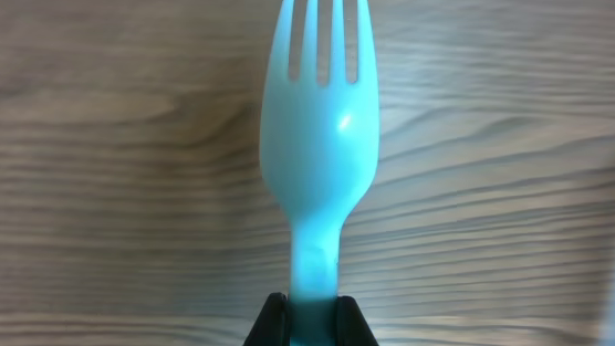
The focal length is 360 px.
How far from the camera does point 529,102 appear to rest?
189mm

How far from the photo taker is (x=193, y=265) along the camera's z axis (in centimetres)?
19.7

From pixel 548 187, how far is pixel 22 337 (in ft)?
1.005

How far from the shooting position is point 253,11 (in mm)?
178

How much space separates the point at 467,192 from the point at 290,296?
0.143 m

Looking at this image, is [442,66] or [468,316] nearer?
[442,66]

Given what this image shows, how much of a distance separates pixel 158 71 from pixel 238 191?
0.072 metres

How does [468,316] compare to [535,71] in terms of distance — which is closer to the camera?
[535,71]

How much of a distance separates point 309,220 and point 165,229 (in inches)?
5.16

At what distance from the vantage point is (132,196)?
19.0 centimetres

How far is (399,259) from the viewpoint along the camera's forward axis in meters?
0.201

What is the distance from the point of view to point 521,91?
18.8 cm

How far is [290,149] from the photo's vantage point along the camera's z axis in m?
0.089

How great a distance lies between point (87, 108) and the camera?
0.183 meters

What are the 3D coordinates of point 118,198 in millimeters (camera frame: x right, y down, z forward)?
(-99, 13, 190)

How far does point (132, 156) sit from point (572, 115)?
0.236 metres

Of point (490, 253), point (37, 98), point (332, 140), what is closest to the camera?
point (332, 140)

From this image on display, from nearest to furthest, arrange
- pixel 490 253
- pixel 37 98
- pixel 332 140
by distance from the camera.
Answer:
pixel 332 140
pixel 37 98
pixel 490 253

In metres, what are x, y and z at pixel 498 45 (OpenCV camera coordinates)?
(0.099, -0.066, 0.184)

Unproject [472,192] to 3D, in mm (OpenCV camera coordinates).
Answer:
(92, 11, 196)

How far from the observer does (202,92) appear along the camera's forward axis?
183mm
